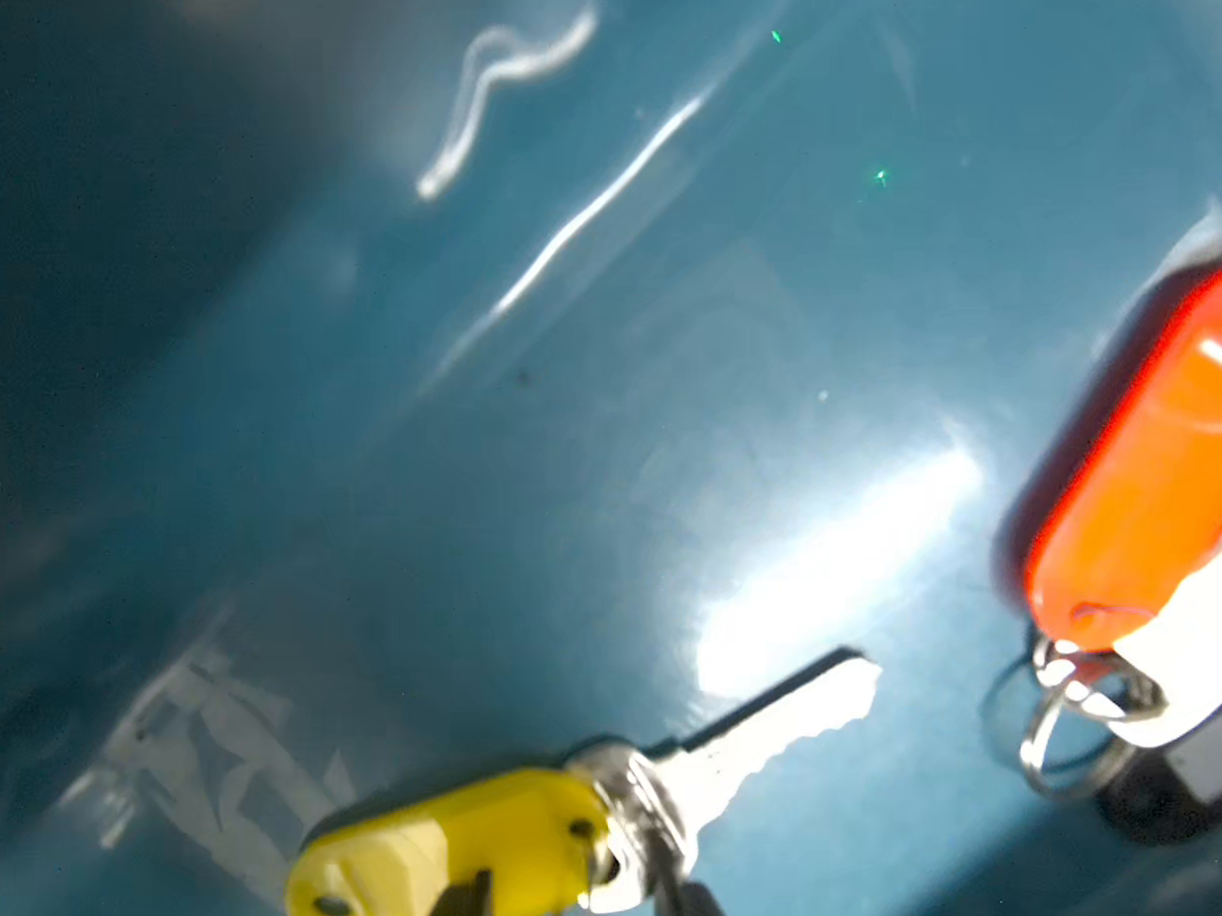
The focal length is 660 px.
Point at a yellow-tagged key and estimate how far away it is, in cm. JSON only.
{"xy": [521, 825], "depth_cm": 9.4}
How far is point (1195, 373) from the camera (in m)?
0.08
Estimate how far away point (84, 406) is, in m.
0.08
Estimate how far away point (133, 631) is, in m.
0.09
